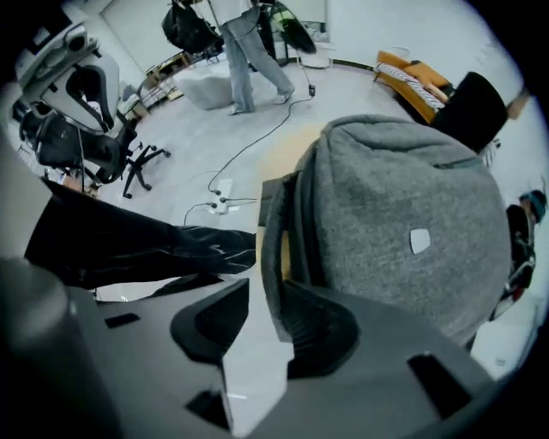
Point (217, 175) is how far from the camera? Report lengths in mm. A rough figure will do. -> 761mm
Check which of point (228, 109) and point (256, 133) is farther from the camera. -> point (228, 109)
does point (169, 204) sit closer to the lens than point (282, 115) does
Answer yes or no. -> yes
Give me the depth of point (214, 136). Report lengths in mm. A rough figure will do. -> 867mm
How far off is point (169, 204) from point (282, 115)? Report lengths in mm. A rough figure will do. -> 1077mm
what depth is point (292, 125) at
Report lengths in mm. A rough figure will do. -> 833mm
